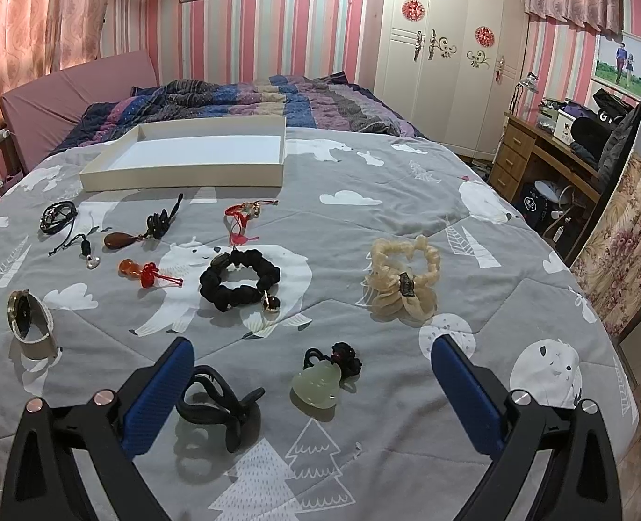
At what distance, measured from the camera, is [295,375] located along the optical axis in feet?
0.625

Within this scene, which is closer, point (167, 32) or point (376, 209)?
point (376, 209)

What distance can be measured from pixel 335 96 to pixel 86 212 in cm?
190.0

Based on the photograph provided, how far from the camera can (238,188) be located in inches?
14.39

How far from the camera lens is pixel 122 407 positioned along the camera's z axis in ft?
0.197

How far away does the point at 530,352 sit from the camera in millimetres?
212

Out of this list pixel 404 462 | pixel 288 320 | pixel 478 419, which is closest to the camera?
pixel 478 419

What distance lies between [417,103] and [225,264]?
2660 mm

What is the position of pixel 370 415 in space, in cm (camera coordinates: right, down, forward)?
(3.4, 10.5, 17.3)

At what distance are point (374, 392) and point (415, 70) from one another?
8.797 feet

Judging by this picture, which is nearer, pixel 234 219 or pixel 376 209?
pixel 234 219

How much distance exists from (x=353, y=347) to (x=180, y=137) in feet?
1.738

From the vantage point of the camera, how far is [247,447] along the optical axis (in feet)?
0.486

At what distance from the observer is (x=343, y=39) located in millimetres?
2285

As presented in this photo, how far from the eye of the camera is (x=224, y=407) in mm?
153

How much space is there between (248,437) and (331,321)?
113 mm

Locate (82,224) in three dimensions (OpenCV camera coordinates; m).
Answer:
(-0.314, -0.046, 0.282)

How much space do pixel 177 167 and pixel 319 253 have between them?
227mm

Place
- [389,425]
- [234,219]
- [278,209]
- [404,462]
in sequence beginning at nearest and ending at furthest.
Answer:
[404,462] < [389,425] < [234,219] < [278,209]

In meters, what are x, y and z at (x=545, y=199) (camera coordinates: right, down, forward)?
(1.672, -0.433, 1.613)

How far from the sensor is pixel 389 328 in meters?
0.231

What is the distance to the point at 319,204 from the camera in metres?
0.355

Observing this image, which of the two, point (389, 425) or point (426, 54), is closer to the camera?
point (389, 425)
